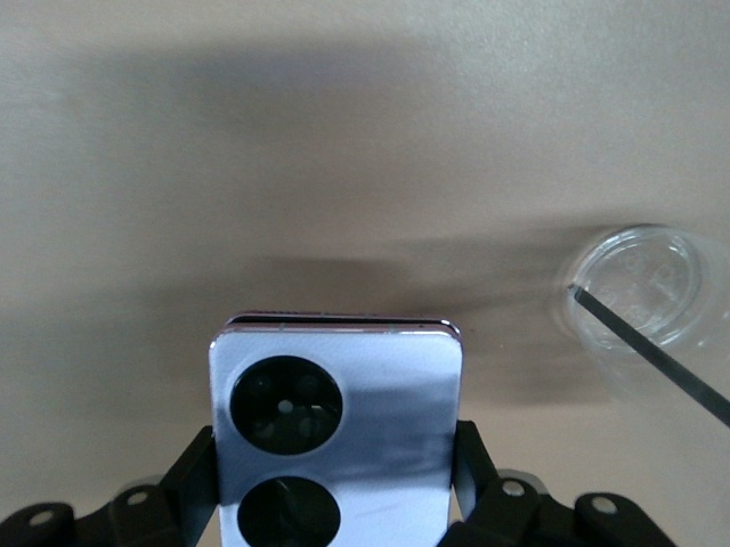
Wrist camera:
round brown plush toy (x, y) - round brown plush toy not visible
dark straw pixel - (650, 351)
